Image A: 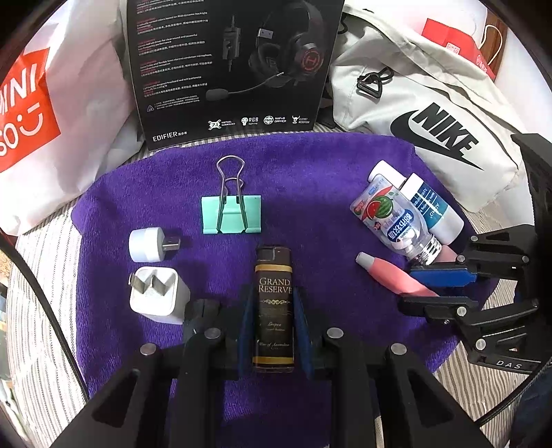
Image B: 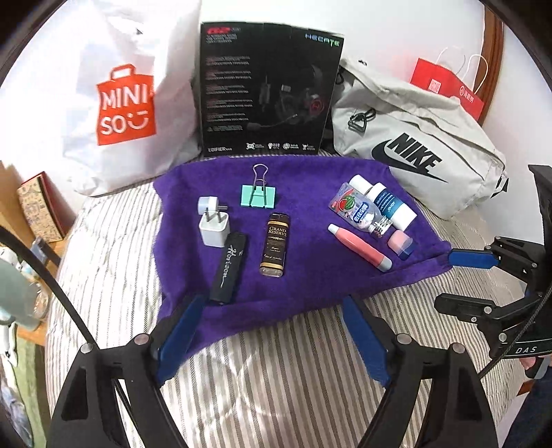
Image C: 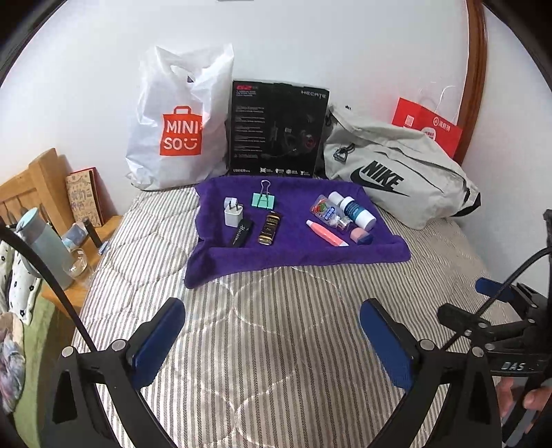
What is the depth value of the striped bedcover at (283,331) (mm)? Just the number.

245

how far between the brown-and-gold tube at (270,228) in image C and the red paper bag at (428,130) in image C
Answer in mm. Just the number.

512

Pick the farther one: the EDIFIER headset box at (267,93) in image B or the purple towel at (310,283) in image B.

EDIFIER headset box

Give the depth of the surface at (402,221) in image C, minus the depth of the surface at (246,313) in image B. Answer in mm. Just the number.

275

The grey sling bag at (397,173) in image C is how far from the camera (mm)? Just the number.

388

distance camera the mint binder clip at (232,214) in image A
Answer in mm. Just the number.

142

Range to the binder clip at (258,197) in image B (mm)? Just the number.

259

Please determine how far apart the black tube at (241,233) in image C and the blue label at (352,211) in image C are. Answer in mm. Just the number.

217

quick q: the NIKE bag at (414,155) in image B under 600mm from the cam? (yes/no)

Yes

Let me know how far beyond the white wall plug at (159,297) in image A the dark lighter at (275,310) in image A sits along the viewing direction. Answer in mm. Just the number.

20

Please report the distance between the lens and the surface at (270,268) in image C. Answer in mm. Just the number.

313

